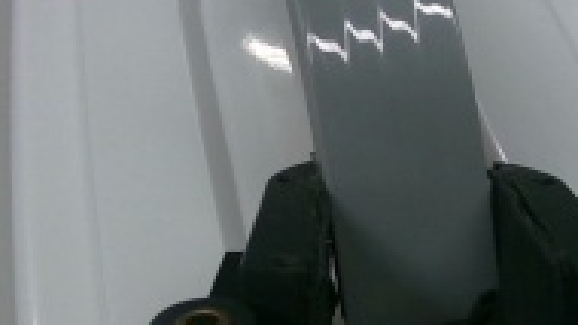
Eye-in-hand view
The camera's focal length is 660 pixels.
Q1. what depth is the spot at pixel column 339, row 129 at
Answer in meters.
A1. 0.097 meters

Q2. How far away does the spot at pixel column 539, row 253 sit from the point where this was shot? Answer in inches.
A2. 3.0 inches

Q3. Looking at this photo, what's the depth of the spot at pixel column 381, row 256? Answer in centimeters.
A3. 9.6 centimeters

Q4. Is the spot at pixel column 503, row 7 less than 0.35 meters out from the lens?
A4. yes

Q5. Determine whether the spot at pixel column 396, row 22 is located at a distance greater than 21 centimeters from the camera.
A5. no

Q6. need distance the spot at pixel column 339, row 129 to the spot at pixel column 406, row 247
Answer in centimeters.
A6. 2.0 centimeters

